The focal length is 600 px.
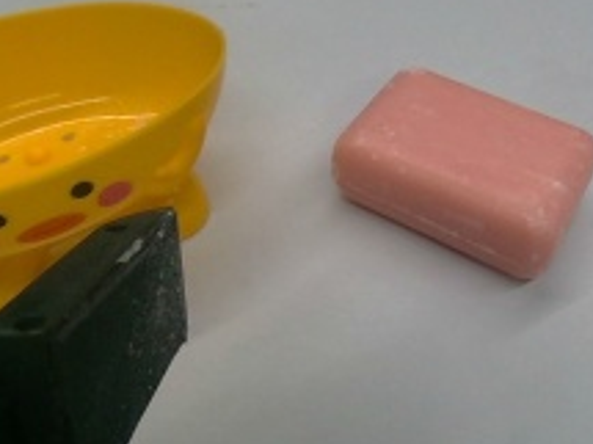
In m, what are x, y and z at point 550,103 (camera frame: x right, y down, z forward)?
(0.104, -0.049, 0.234)

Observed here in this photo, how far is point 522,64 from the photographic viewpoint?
25.1cm

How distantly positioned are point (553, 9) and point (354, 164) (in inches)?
6.29

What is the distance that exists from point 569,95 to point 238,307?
0.528 feet

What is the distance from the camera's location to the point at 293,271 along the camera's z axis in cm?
19.2

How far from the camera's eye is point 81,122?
207mm

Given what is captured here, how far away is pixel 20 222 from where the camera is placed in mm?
154

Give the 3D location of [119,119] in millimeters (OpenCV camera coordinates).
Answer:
(-59, -35, 208)

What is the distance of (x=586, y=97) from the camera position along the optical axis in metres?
0.23

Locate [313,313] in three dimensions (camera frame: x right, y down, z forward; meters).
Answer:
(0.005, 0.028, 0.183)

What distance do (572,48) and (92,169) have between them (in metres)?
0.21

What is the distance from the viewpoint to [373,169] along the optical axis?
0.612 ft

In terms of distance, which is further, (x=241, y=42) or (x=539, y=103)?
(x=241, y=42)

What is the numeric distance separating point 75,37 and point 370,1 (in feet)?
0.48

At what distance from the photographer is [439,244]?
7.66 inches

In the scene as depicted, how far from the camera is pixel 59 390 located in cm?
6.7

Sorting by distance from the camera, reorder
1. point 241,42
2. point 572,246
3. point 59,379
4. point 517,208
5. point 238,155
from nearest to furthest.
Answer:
point 59,379, point 517,208, point 572,246, point 238,155, point 241,42

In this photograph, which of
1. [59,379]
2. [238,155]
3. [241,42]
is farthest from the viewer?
[241,42]

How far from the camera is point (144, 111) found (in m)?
0.21

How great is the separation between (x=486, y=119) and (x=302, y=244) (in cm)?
7.3

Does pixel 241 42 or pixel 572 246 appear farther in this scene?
pixel 241 42

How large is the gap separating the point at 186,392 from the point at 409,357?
0.207 feet

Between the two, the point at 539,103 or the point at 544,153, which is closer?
the point at 544,153
